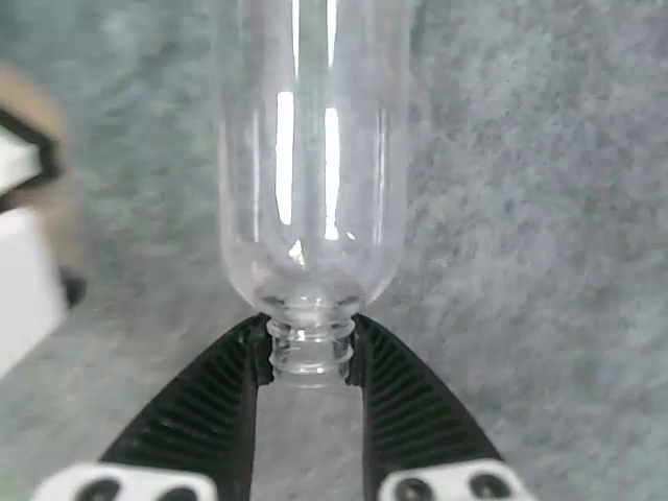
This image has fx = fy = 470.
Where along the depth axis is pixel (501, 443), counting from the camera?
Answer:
The camera is 0.202 meters from pixel (501, 443).
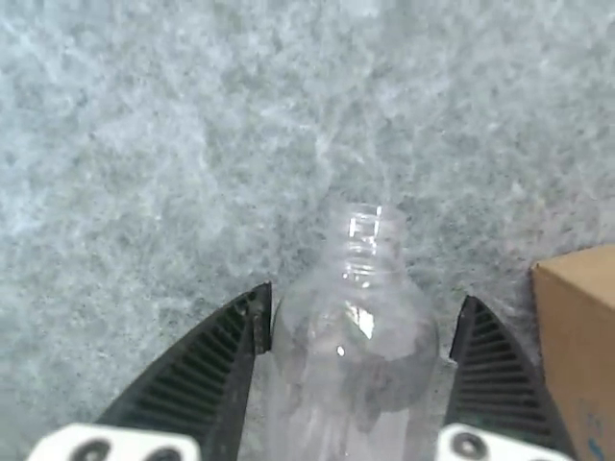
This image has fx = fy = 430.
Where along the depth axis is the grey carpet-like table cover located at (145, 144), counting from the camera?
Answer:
The camera is 0.122 meters from the grey carpet-like table cover located at (145, 144).
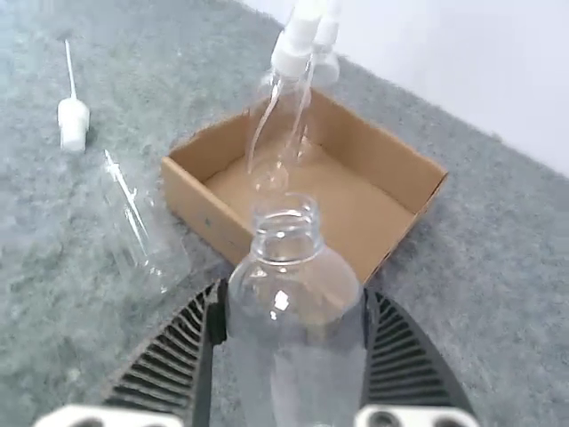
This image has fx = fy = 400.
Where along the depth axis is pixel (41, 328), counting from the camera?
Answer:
The camera is 0.239 meters from pixel (41, 328).
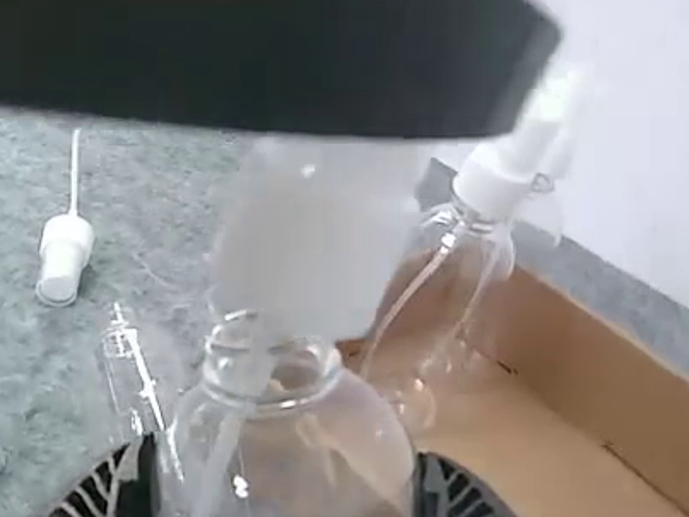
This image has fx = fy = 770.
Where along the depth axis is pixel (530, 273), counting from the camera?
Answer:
The camera is 0.355 meters from pixel (530, 273).
